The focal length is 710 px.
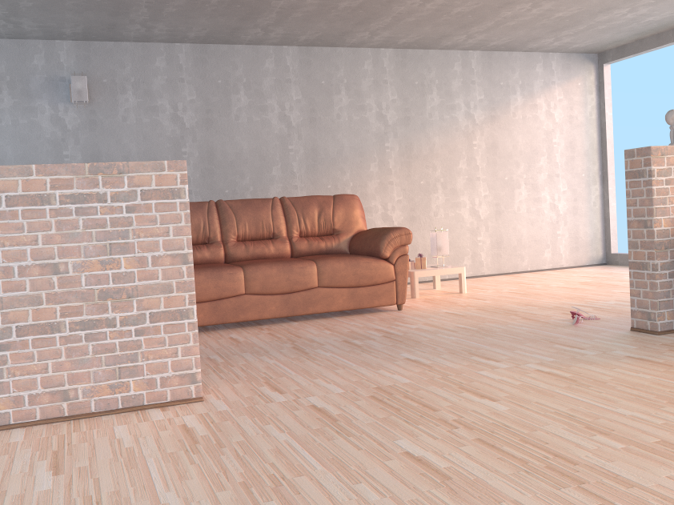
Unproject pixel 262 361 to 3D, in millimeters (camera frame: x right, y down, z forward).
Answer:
(-413, 600, 3910)

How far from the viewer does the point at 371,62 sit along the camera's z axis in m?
7.31

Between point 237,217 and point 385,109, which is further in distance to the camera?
point 385,109

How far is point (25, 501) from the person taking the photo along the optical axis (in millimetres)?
2062

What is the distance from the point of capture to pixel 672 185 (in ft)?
13.2

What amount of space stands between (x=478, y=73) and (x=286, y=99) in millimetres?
2218

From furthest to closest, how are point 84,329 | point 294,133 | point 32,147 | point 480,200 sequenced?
point 480,200
point 294,133
point 32,147
point 84,329

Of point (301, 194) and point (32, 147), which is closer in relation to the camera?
point (32, 147)

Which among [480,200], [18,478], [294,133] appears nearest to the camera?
[18,478]

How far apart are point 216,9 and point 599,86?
15.9ft

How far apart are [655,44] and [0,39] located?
253 inches

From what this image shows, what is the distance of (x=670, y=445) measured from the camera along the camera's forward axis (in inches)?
88.4

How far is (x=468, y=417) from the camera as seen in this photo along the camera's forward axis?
8.72ft

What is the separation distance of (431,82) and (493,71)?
78cm

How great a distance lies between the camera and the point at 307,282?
527 centimetres

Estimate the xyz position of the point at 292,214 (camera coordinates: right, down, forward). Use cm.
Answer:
(-38, -32, 599)

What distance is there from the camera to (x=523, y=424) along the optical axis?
99.8 inches

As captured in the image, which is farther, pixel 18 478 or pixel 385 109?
pixel 385 109

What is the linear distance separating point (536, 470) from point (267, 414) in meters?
1.14

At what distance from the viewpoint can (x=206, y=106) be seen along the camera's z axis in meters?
6.71

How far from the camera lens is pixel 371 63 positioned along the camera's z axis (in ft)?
24.0

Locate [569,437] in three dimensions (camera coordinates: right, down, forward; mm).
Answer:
(770, 612, 2372)

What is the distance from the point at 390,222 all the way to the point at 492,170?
1.37 m
